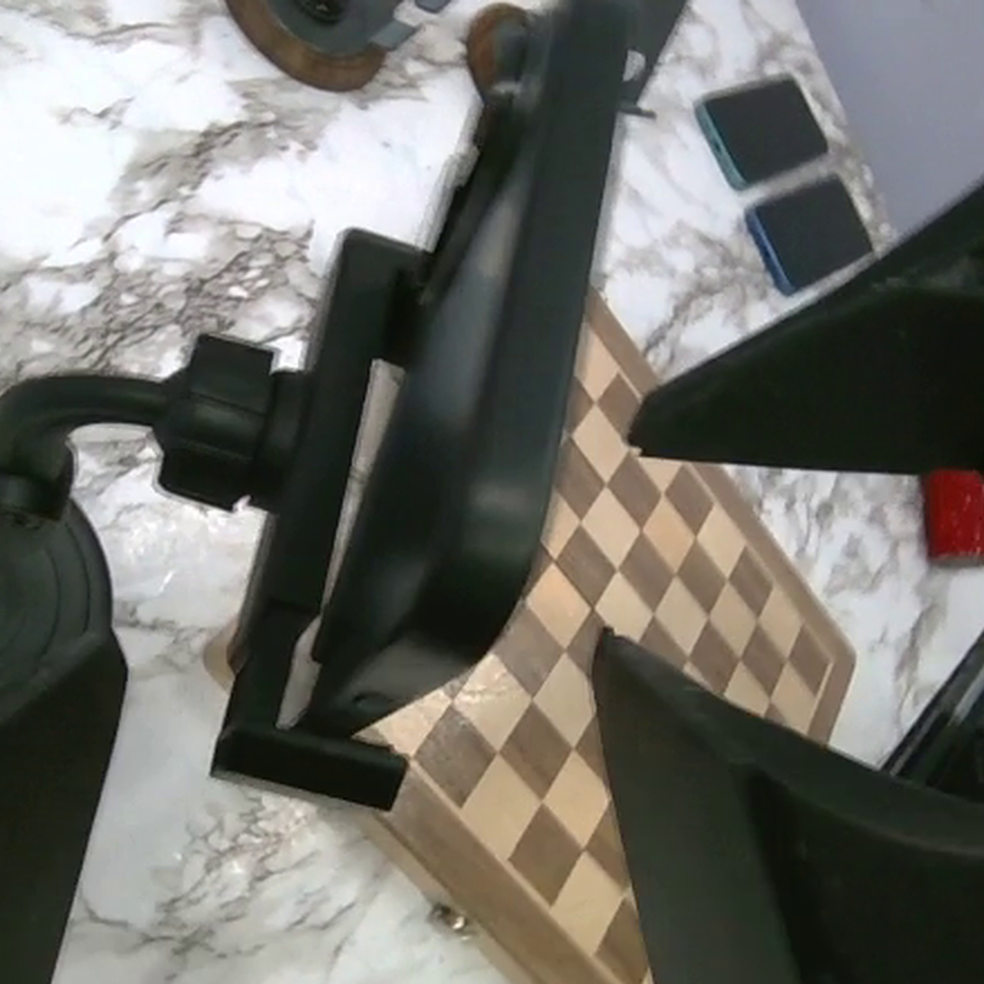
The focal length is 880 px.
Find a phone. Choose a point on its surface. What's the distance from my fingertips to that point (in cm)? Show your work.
Where the fingertips would meet: pixel (356, 659), depth ≈ 14.9 cm
Phone: pixel (763, 133), depth ≈ 63.9 cm
Ahead = object depth - fingertip depth = 63.9 - 14.9 = 49.0 cm
Right of the fingertips ≈ 27.8 cm
Down from the fingertips ≈ -32.4 cm
Distance = √(ahead² + right² + down²) = √(49.0² + 27.8² + (-32.4)²) = 65.0 cm
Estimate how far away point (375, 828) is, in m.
0.341
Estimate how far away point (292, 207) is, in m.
0.399
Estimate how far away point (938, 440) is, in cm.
17.5
